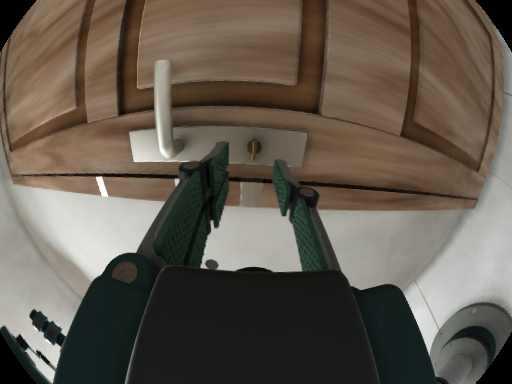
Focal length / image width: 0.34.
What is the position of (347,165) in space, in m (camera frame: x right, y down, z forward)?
(0.161, -0.047, 0.278)

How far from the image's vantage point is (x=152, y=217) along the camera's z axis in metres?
0.38

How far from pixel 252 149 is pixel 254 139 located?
0.049ft

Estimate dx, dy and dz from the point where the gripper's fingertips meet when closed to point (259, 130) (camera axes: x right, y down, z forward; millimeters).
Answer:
(10, -76, 71)

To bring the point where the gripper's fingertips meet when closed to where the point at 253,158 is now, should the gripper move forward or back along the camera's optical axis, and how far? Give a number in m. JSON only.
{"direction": "forward", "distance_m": 0.068}

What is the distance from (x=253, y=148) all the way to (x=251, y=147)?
0.066 ft

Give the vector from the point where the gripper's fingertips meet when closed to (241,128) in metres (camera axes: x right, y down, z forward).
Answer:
(-0.016, -0.078, 0.069)

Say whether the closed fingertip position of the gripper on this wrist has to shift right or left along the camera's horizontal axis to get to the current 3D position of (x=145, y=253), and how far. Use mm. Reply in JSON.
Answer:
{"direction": "left", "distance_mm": 39}

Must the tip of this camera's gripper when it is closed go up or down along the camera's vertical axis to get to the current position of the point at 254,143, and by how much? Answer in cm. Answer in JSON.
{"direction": "up", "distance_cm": 5.2}

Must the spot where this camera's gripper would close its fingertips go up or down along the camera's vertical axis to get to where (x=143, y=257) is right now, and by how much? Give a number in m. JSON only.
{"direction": "down", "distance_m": 0.036}

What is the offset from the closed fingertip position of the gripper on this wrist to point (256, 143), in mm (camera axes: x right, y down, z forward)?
(6, -52, 57)

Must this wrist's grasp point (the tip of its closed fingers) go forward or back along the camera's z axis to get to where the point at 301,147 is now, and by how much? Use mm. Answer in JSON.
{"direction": "forward", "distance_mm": 84}

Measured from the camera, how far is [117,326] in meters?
0.03

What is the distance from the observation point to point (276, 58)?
0.20 meters

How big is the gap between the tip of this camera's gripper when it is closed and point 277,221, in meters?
0.23

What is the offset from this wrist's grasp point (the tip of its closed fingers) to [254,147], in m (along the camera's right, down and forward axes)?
(0.003, -0.047, 0.060)

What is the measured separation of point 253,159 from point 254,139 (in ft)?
0.09

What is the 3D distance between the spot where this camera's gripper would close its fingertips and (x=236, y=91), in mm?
148

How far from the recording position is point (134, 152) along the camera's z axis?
254 mm

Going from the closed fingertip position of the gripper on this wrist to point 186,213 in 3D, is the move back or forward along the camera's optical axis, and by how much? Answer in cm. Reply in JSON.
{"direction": "back", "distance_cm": 9.0}
